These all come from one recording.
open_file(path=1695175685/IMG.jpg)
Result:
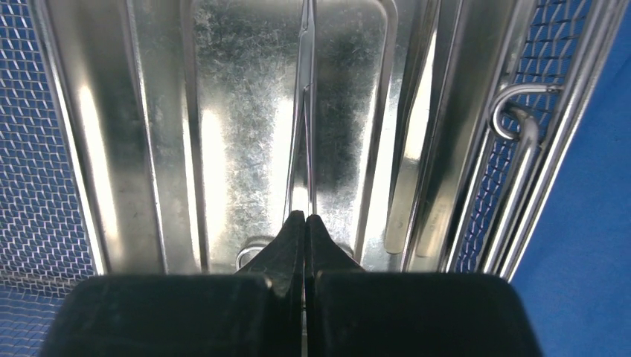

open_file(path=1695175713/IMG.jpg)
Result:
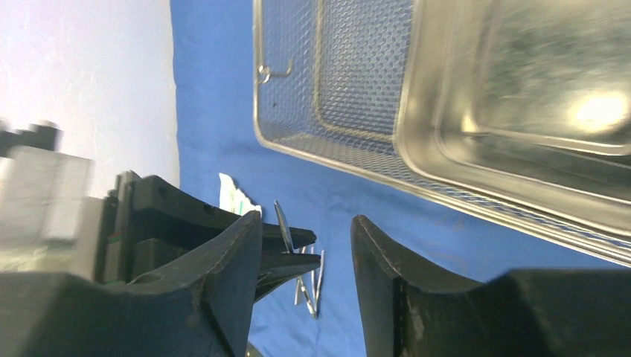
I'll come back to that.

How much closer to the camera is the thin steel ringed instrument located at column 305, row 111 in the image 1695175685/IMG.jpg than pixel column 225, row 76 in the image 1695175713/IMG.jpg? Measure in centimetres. 38.5
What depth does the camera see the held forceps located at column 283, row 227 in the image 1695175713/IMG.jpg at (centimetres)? 22.4
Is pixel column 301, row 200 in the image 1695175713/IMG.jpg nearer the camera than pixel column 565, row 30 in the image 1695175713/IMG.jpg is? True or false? False.
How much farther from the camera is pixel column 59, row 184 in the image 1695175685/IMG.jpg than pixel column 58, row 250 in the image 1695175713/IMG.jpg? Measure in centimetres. 7.2
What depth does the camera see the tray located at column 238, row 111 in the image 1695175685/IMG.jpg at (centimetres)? 15.6
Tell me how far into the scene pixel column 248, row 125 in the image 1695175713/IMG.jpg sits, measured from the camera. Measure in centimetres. 49.9
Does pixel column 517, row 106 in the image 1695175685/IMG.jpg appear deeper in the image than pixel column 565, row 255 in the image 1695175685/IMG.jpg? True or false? False.
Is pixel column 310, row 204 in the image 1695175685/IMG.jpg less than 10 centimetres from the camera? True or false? False.
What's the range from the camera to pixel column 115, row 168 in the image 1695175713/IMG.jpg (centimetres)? 78.9
